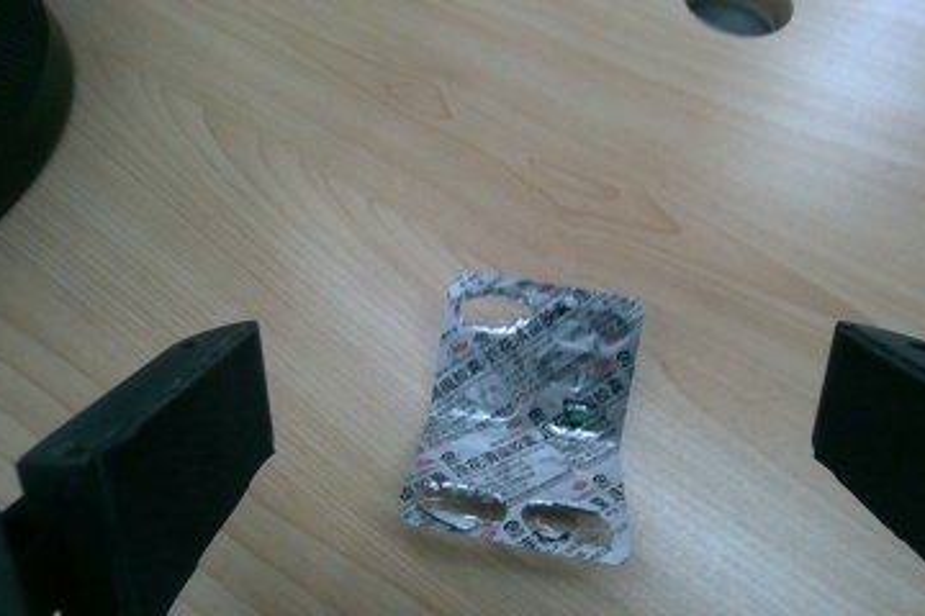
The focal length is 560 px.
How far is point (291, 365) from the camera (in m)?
0.176
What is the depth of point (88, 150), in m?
0.212
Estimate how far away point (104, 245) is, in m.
0.194
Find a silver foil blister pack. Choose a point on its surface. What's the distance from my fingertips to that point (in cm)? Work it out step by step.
Where the fingertips would meet: pixel (534, 340), depth ~ 11.2 cm
Silver foil blister pack: pixel (515, 478), depth ~ 14.8 cm
Forward = object depth - fingertip depth = 14.8 - 11.2 = 3.6 cm
Right of the fingertips ~ -0.2 cm
Down from the fingertips ~ 3.9 cm
Straight-line distance = sqrt(forward**2 + right**2 + down**2) = sqrt(3.6**2 + (-0.2)**2 + 3.9**2) = 5.3 cm
